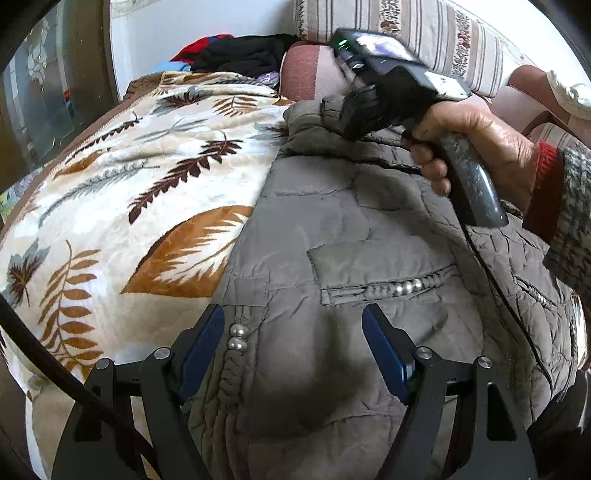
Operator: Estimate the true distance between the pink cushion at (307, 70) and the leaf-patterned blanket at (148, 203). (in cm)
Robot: The estimated distance from the leaf-patterned blanket at (148, 203) to the pink cushion at (307, 70) is 55.2 centimetres.
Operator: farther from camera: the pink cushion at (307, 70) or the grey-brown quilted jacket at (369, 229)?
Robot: Comparing the pink cushion at (307, 70) with the grey-brown quilted jacket at (369, 229), the object at greater depth is the pink cushion.
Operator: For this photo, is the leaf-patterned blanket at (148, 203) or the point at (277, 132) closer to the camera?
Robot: Comparing the leaf-patterned blanket at (148, 203) with the point at (277, 132), the nearer to the camera is the leaf-patterned blanket at (148, 203).
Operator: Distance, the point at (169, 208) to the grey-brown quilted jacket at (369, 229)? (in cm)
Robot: The segment joining the point at (169, 208) and the grey-brown quilted jacket at (369, 229) has a length of 21.7 centimetres.
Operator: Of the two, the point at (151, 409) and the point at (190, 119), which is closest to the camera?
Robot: Of the point at (151, 409) and the point at (190, 119), the lower depth value goes to the point at (151, 409).
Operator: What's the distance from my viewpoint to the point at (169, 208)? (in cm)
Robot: From the lens, the point at (169, 208) is about 23.1 centimetres away.
